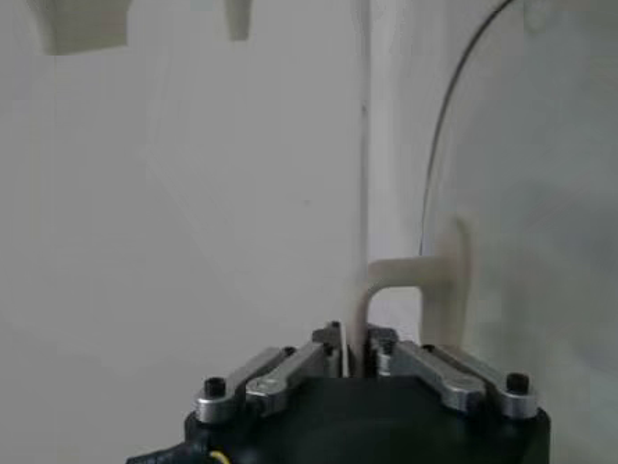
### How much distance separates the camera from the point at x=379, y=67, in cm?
About 45.3cm.

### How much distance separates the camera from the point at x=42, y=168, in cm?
About 50.6cm.

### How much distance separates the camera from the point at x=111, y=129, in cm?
About 50.2cm.

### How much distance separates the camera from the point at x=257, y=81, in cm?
About 50.3cm.

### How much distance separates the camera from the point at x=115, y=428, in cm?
About 59.7cm.

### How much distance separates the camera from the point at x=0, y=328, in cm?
About 54.9cm.

